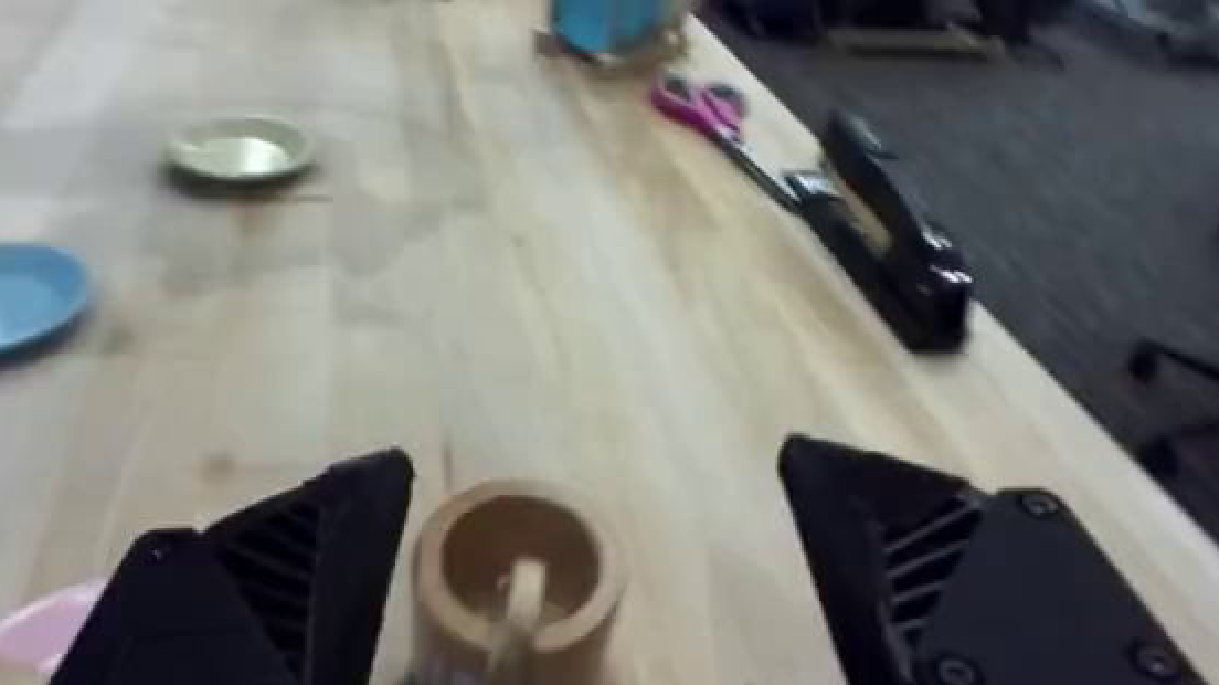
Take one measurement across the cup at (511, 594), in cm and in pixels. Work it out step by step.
True span ≈ 5.3 cm
Opposite edges: (416, 594), (619, 594)
Apparent span = 619 − 416 = 203 px
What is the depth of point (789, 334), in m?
0.42
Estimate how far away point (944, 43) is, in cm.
387.5
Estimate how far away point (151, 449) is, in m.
0.30
